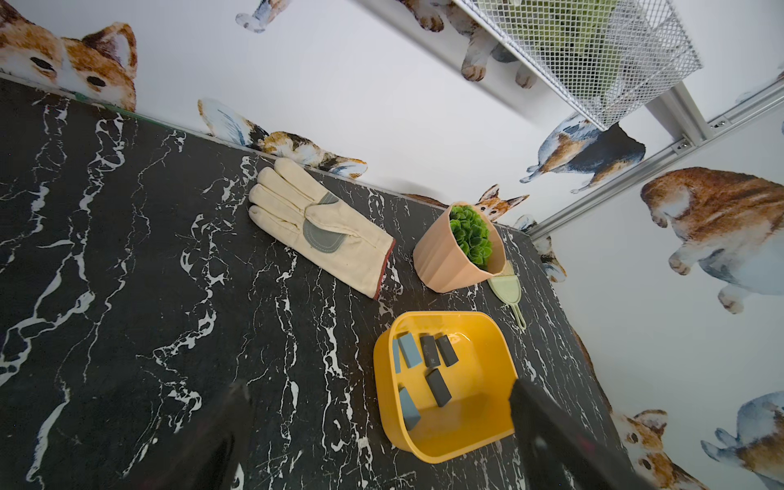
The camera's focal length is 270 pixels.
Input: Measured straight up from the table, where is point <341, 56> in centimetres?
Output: Its height is 18.0 centimetres.
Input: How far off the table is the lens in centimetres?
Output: It's 36.3 centimetres up.
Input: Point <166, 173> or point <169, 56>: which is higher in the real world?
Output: It's point <169, 56>.
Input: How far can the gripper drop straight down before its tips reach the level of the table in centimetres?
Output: The tips are 27.2 centimetres up.
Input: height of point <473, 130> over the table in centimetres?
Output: Its height is 18.0 centimetres.
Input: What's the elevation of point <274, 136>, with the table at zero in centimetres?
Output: It's 1.6 centimetres up.
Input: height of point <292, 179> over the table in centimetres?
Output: It's 1.6 centimetres up.
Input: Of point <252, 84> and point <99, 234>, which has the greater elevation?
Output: Point <252, 84> is higher.
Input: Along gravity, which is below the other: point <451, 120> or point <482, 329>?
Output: Point <482, 329> is lower.
